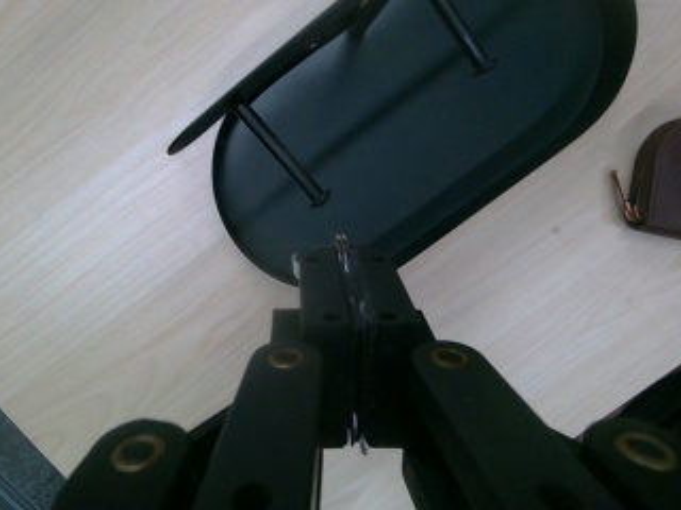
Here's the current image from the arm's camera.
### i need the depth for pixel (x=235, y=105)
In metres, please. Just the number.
0.139

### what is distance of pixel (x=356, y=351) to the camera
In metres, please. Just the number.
0.082

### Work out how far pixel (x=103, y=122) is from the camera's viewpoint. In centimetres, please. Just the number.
29.4

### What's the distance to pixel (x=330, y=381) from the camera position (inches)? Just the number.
3.2

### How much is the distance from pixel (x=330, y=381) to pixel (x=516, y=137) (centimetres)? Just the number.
30.0

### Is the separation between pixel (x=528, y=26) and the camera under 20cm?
No

